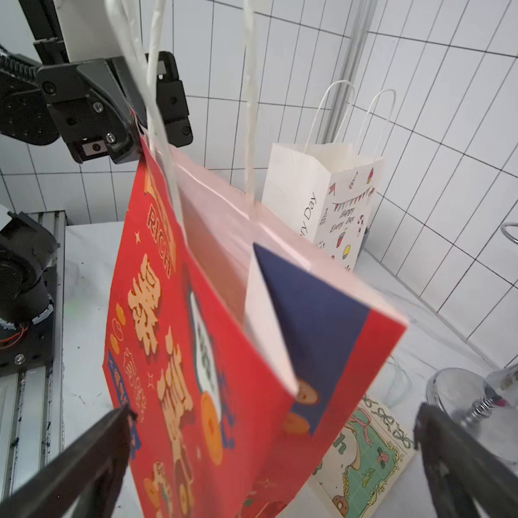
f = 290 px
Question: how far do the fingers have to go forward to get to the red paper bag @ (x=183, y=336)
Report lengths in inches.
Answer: Approximately 1.4 inches.

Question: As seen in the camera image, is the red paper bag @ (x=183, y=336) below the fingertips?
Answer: No.

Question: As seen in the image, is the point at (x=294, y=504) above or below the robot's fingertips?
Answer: Below.

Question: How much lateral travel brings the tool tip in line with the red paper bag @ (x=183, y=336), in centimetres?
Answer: Left by 3.9 centimetres.

